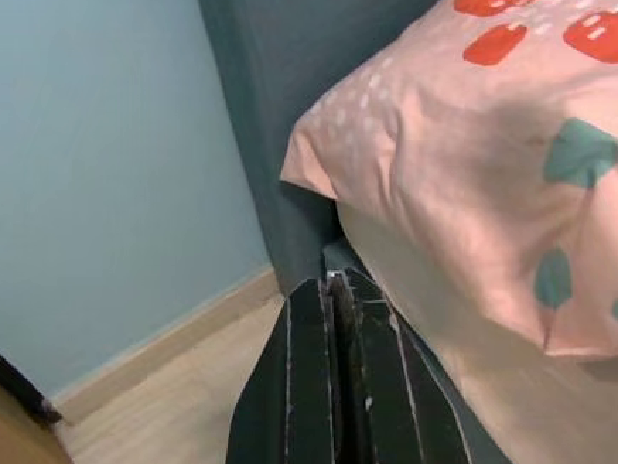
Is point (198, 200) at less than 70 inches from the camera?
yep

how far apart point (198, 200) and point (28, 157)
(Unit: inches)
9.2 inches

Which is farther out, point (248, 408) or point (299, 65)?
point (299, 65)

I'd like the distance from the camera to point (477, 45). (Unit: inches)
19.7 inches

How far is point (181, 217) from me, looking through this camera (inches)?
30.7 inches

